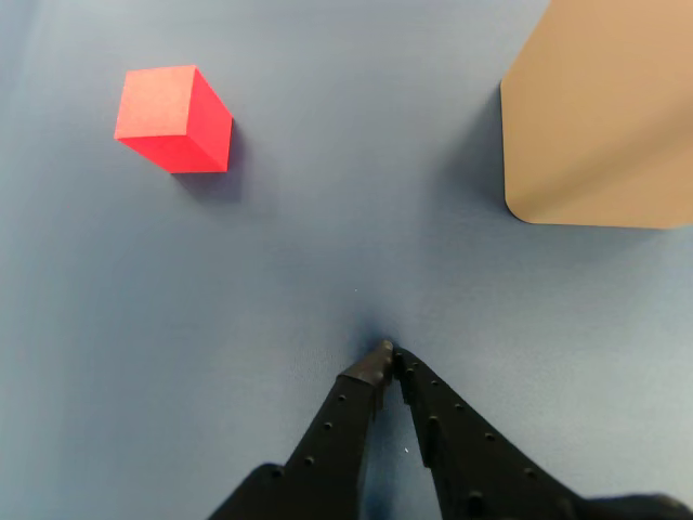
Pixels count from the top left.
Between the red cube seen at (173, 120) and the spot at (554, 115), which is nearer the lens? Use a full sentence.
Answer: The spot at (554, 115) and the red cube seen at (173, 120) differ in depth, and the closer of them is the spot at (554, 115).
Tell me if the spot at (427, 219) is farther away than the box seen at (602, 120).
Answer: yes
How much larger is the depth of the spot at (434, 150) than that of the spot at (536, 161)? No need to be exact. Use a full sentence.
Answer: The spot at (434, 150) sits deeper in the scene than the spot at (536, 161), by 33 mm.
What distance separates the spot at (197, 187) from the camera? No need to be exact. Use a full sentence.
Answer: Looking through the camera, the spot at (197, 187) is about 169 mm away.
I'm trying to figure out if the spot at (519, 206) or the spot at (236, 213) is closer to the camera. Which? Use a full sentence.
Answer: Weighing the spot at (519, 206) against the spot at (236, 213) for camera distance, the nearer is the spot at (519, 206).
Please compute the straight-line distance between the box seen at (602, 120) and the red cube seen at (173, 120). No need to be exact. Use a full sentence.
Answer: The actual distance between the box seen at (602, 120) and the red cube seen at (173, 120) is close to 184 mm.
